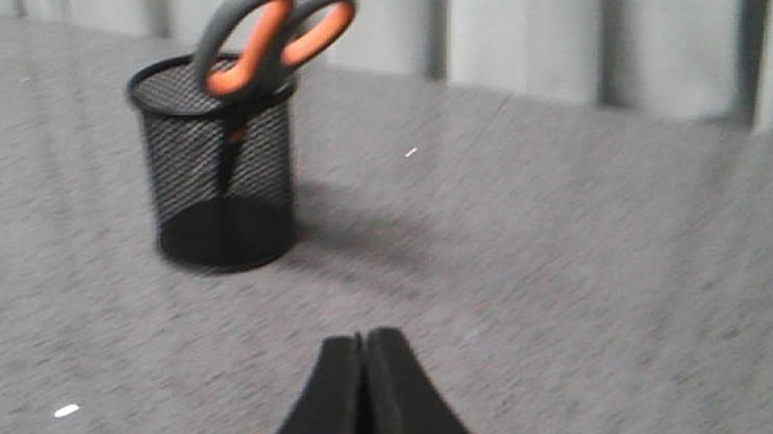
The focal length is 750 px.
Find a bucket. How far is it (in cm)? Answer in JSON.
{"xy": [226, 186], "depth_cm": 38.7}
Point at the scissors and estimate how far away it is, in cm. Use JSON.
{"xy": [272, 34], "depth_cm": 33.1}
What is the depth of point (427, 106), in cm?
60.7
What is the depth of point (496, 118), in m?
0.584
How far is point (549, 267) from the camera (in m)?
0.413
